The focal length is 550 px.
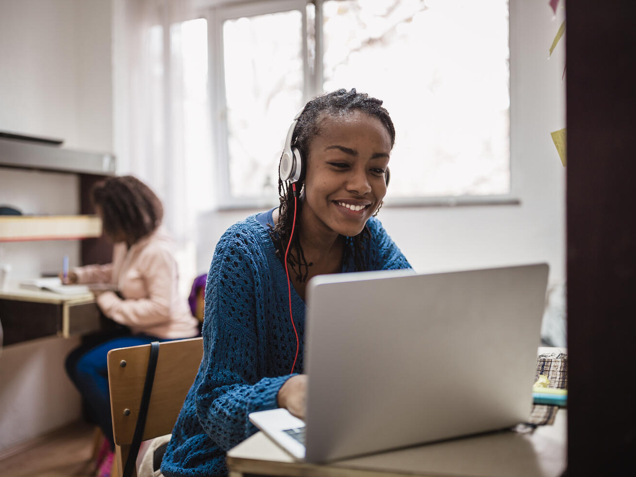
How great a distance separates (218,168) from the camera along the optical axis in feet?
11.1

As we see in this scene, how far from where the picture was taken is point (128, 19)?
3.17m

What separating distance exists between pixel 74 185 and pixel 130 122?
1.60 ft

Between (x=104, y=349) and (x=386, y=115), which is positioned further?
(x=104, y=349)

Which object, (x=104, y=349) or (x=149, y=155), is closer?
(x=104, y=349)

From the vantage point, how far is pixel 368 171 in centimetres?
107

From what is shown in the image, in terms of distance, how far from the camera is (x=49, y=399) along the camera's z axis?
9.25 ft

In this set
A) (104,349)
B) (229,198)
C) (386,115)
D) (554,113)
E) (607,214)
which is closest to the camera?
(607,214)

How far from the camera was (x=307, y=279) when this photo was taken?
1.13m

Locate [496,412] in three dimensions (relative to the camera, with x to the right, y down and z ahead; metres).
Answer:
(0.23, 0.22, 0.71)

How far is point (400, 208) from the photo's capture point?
3077mm

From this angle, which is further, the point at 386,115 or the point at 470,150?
the point at 470,150

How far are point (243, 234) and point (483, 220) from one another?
2.16 m

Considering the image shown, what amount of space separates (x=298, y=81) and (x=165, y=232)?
1273mm

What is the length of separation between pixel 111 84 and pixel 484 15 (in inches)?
80.1

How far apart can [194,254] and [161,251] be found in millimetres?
951

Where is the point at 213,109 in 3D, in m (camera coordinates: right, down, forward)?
(-0.63, -0.78, 3.35)

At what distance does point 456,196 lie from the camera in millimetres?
3031

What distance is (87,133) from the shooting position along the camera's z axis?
3069 millimetres

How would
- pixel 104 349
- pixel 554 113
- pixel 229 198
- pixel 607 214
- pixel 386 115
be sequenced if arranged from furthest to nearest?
pixel 229 198 → pixel 554 113 → pixel 104 349 → pixel 386 115 → pixel 607 214

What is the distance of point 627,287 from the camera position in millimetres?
568

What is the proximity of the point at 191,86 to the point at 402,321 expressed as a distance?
9.99 ft

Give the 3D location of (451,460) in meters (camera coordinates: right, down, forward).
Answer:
(0.15, 0.26, 0.64)
